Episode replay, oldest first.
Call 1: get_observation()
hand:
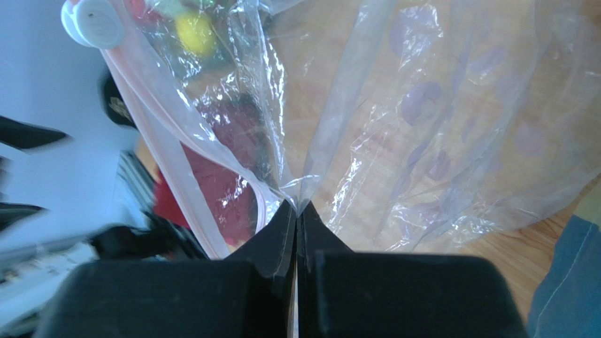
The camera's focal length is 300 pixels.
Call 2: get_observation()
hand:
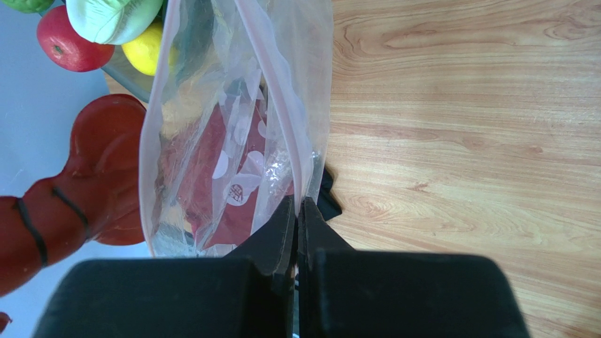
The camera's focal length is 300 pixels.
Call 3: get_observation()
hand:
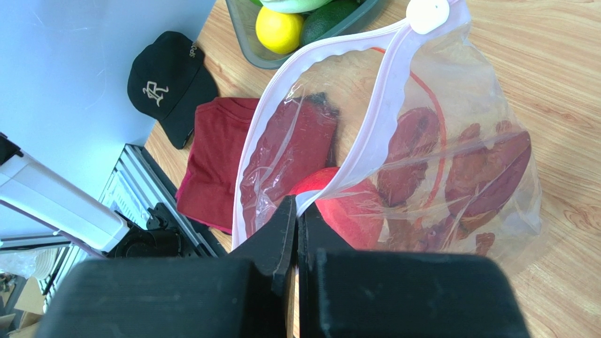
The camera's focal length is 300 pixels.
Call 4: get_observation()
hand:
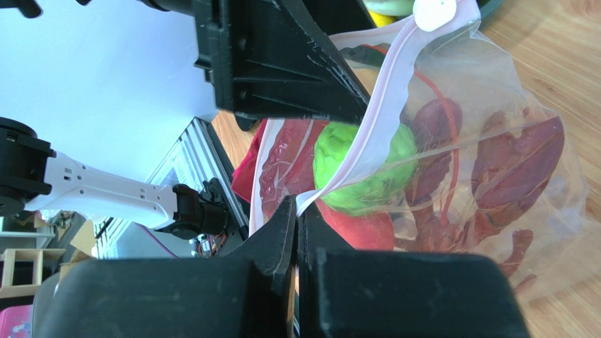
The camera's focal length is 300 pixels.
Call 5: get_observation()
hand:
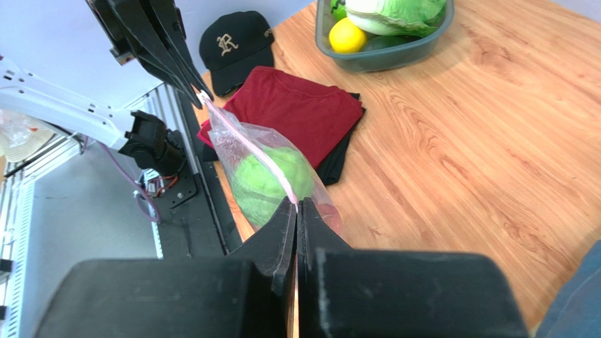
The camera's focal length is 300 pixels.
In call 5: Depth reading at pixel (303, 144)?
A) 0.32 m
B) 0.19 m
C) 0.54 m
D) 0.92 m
C)
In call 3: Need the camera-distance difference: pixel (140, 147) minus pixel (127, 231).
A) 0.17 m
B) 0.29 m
B)
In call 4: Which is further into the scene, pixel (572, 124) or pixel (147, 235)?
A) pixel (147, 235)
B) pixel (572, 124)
A)
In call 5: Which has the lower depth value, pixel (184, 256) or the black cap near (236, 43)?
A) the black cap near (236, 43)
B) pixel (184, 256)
B)
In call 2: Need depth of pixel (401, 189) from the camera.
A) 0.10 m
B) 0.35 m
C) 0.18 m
B)
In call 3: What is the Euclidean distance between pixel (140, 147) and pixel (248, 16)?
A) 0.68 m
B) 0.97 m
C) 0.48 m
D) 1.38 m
C)
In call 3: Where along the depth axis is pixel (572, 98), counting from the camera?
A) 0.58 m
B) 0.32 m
B)
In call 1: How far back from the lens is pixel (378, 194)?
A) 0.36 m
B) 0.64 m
A)
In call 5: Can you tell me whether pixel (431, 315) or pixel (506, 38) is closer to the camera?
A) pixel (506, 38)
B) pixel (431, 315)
B)
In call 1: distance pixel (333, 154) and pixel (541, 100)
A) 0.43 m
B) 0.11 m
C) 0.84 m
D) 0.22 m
D)
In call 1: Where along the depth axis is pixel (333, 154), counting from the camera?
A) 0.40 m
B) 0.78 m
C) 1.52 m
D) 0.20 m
A)
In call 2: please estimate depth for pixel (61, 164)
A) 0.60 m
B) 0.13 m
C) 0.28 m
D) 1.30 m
A)
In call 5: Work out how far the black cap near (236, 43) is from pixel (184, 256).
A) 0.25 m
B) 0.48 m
B)
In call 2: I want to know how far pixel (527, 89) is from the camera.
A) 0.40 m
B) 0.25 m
B)
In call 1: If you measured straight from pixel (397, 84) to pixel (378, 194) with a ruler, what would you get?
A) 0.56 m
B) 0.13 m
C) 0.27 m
B)
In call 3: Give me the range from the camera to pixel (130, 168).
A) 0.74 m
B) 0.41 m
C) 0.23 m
A)
